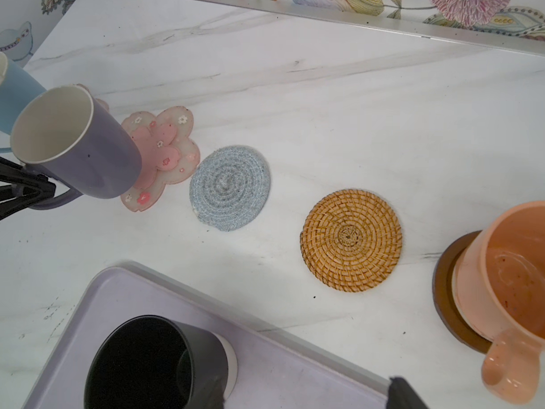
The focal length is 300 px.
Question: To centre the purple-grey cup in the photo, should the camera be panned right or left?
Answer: left

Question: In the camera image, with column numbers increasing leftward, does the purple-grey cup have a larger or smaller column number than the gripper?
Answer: larger

